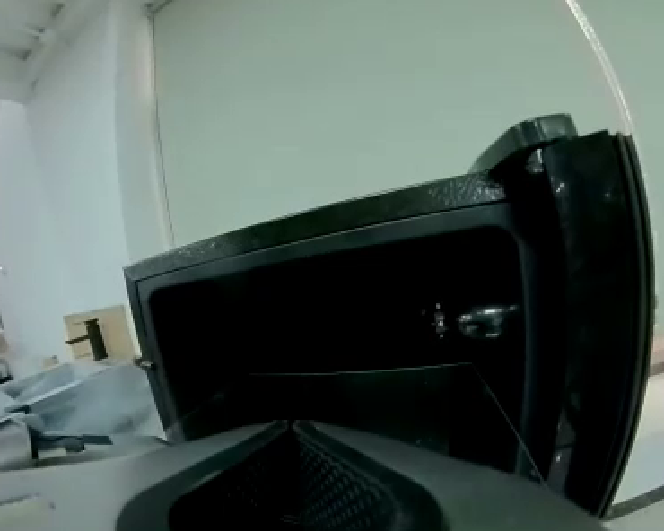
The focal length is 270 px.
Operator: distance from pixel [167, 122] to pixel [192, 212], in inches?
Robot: 16.7 inches
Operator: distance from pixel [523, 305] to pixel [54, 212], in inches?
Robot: 63.8 inches
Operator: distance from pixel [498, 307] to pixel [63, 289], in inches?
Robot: 61.2 inches
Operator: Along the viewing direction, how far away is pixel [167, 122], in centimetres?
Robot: 95.4 centimetres
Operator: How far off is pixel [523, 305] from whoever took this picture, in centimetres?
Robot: 14.4 centimetres
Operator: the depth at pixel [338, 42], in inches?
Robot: 30.2 inches
